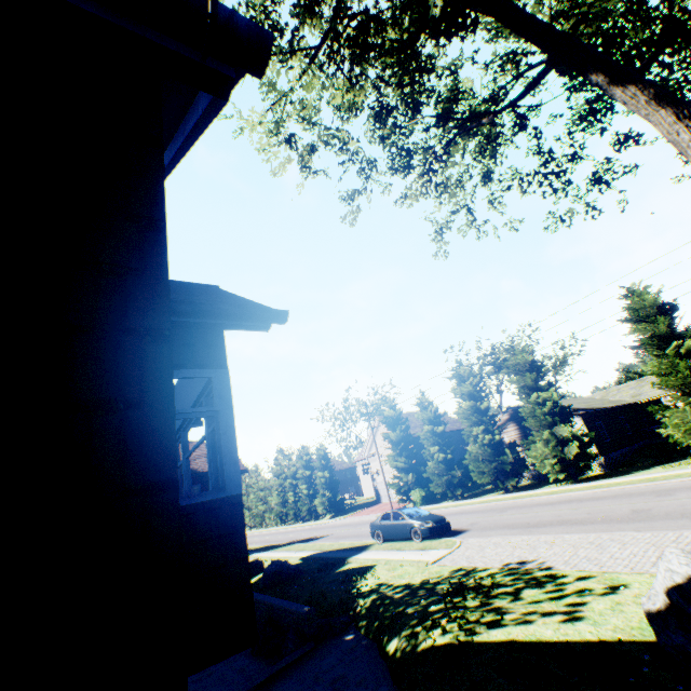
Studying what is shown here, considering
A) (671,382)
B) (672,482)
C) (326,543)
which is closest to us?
(672,482)

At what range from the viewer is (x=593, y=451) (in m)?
24.1

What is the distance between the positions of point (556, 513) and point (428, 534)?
6.04 m

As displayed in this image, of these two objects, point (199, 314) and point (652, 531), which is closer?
point (199, 314)

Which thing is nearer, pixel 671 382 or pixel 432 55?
pixel 432 55

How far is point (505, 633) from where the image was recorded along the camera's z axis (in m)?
6.76

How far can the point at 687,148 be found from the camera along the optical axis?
6.14 meters

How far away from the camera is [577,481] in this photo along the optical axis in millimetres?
24125

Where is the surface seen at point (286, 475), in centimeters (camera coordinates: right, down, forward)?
(-1091, 2412, 6406)

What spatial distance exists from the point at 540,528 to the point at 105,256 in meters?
17.3

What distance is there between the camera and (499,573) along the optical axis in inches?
399

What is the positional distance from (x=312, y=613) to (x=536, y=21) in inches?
631

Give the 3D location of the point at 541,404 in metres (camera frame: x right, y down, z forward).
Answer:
(14.59, 4.38, 25.72)

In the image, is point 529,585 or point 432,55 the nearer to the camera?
point 529,585

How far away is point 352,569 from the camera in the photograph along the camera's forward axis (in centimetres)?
1534

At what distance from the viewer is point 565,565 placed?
9.46 metres

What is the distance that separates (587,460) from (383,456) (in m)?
29.4

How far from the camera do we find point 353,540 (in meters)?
24.0

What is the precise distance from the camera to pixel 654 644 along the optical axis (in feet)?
17.5

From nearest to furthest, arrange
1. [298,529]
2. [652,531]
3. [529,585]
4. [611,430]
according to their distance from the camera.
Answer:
[529,585] → [652,531] → [611,430] → [298,529]

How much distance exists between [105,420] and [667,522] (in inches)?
612

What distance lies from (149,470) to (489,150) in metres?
19.5

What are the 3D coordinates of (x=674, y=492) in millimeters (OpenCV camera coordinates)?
(13731, 6155, 14430)
